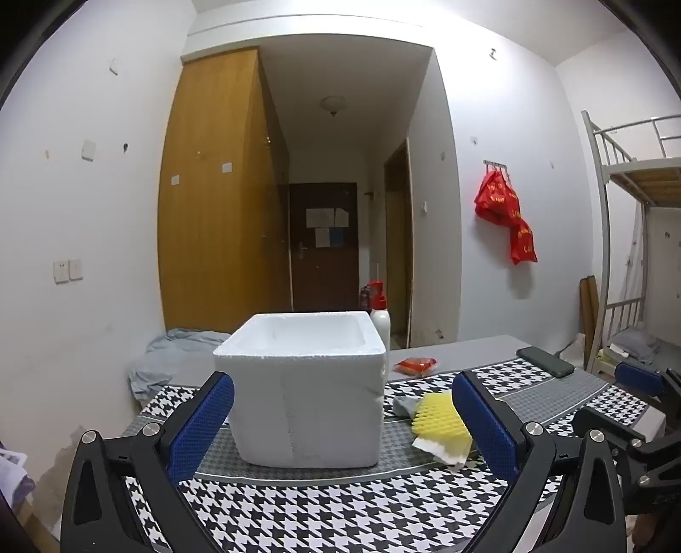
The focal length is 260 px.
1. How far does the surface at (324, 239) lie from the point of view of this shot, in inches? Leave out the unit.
154.3
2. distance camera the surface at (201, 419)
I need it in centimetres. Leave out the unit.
7.7
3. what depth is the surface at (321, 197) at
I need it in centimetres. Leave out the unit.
380.9
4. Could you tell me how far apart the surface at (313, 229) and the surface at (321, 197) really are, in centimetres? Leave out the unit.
50.9
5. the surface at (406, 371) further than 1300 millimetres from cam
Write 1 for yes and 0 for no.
0
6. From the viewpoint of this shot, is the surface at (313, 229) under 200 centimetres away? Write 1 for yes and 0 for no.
0
